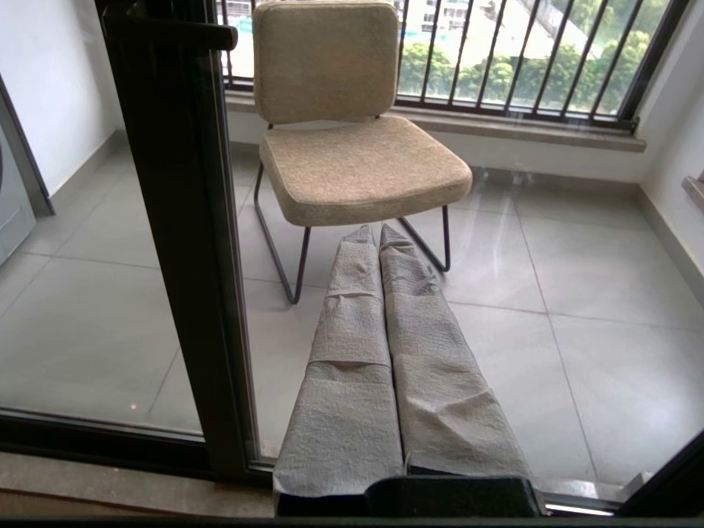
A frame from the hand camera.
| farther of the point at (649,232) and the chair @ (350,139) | The point at (649,232). |
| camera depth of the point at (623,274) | 1.84 m. |
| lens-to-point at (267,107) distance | 1.70 m. |
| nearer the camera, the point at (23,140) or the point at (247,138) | The point at (23,140). |
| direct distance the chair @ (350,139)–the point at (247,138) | 0.73 m. |
